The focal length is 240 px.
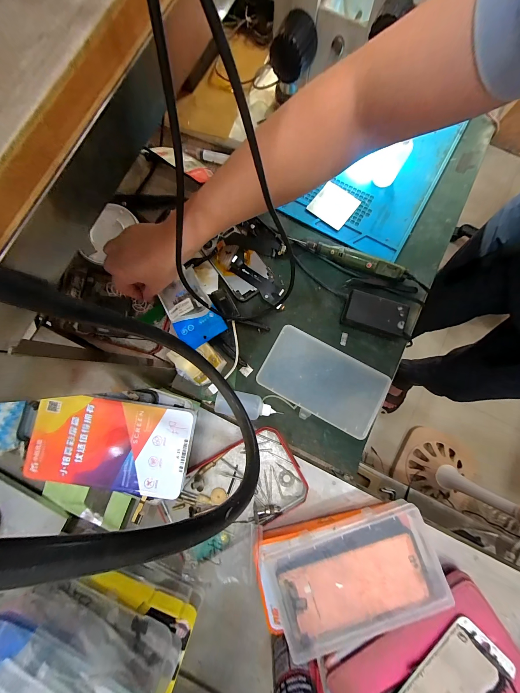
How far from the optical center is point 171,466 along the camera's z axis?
0.280 m

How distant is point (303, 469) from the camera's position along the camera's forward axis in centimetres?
32.8

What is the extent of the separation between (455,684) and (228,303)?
0.522 metres

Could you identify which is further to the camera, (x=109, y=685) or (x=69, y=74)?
(x=109, y=685)

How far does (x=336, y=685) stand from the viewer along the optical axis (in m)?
0.275

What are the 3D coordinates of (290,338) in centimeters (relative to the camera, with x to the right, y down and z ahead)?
(4.6, -1.1, 36.3)

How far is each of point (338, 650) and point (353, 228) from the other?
55.7cm

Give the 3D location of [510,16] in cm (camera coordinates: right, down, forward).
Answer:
(14.1, -18.6, 13.7)

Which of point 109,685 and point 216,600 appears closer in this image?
point 109,685

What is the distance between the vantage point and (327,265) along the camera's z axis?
39.1 cm

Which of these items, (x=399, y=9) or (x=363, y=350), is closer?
(x=399, y=9)

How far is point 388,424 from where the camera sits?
1.079 m

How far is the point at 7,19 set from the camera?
10.2 centimetres

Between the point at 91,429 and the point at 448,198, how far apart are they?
625mm

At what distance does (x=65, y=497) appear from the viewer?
31.2 centimetres

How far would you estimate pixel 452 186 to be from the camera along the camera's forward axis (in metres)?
0.409

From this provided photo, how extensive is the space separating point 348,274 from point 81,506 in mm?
493

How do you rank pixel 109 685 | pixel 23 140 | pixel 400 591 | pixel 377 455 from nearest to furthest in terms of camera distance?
pixel 23 140
pixel 109 685
pixel 400 591
pixel 377 455

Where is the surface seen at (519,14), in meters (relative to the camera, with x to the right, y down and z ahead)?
(0.143, -0.184, 0.135)

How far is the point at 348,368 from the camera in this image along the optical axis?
36.2 centimetres

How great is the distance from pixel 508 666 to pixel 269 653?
0.261 meters

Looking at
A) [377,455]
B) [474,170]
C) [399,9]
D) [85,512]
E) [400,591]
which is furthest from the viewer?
[377,455]

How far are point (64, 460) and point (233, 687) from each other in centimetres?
34.1
